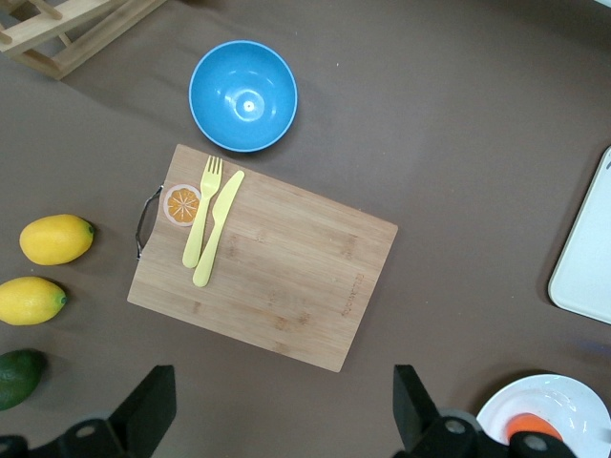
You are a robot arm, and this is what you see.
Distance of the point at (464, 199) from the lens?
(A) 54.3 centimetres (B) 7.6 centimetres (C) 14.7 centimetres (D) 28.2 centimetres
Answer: A
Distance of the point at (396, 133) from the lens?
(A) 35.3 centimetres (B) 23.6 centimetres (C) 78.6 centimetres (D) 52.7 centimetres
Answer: D
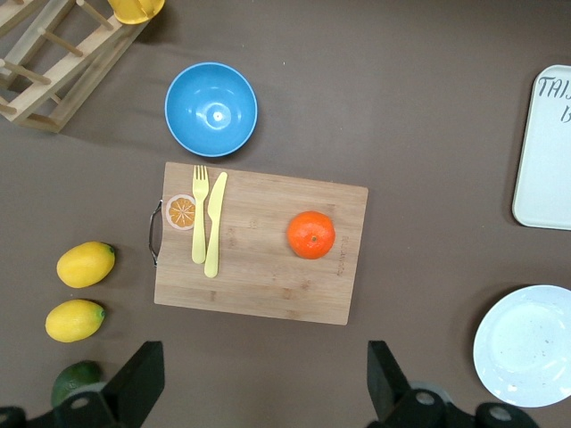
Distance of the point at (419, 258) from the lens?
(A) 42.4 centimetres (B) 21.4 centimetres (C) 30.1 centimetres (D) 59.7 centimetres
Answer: D
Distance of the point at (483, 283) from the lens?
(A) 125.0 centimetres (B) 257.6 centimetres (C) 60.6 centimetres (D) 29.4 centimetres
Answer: C
